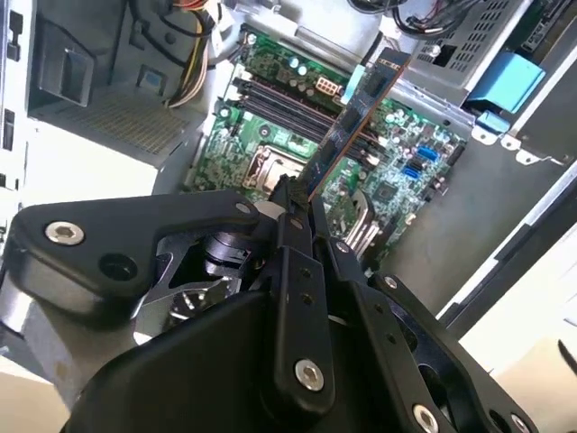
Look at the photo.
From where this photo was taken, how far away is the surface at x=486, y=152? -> About 33.5 cm from the camera.
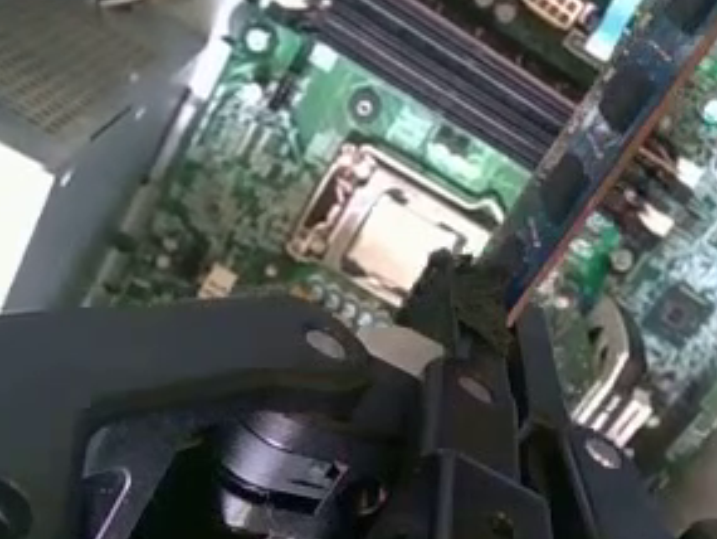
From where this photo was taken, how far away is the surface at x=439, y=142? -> About 37.1 cm from the camera.
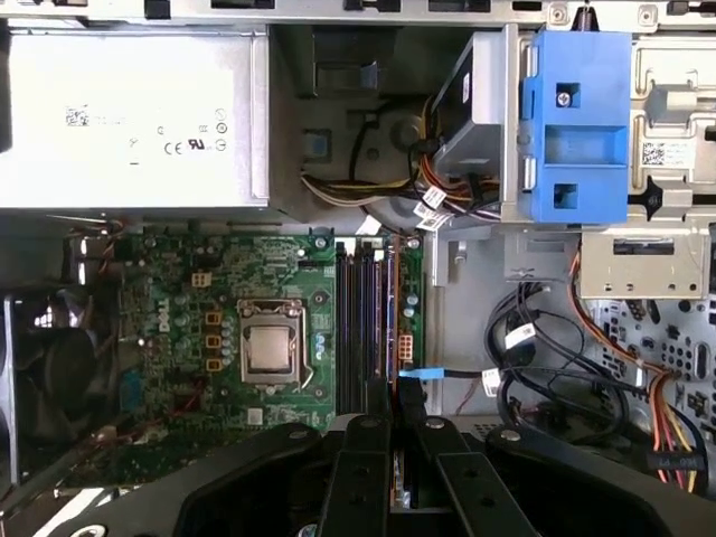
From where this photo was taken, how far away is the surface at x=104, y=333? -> About 28.3 cm from the camera.
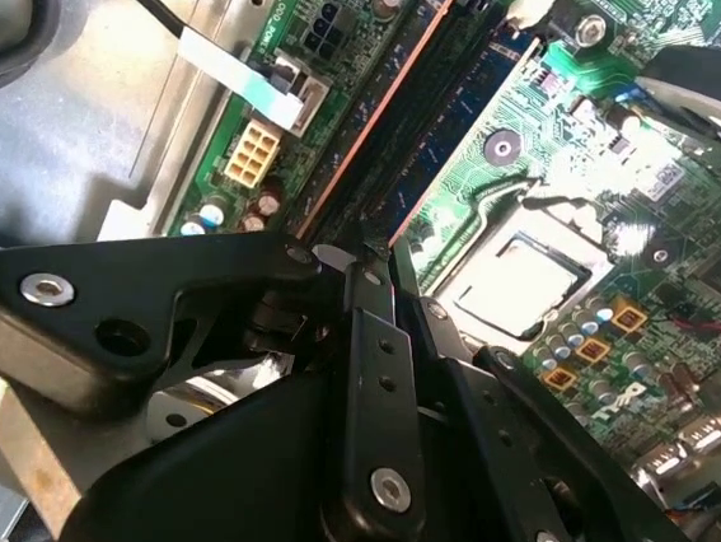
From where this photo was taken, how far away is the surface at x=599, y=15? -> About 14.1 cm from the camera.
